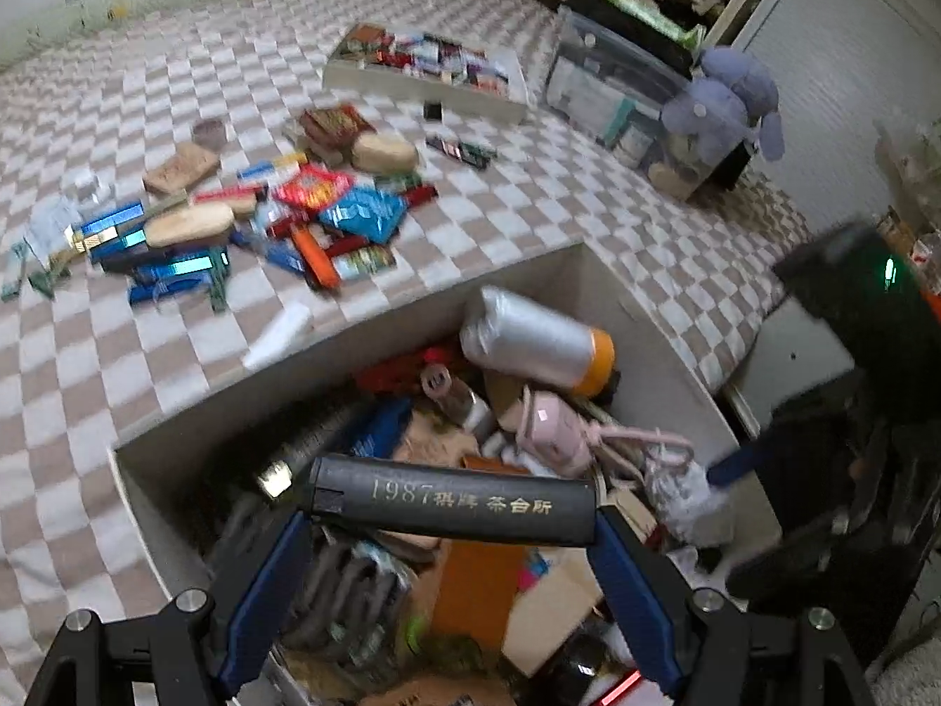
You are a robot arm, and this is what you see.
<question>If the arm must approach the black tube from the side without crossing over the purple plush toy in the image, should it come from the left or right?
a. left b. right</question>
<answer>a</answer>
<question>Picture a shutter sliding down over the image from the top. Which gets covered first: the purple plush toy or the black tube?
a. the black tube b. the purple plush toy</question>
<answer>b</answer>
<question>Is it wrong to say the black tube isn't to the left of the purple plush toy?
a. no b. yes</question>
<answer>b</answer>
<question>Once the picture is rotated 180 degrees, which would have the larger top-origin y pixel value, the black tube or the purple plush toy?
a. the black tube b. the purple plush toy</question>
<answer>b</answer>
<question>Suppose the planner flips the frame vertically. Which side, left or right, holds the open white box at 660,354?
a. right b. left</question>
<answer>a</answer>
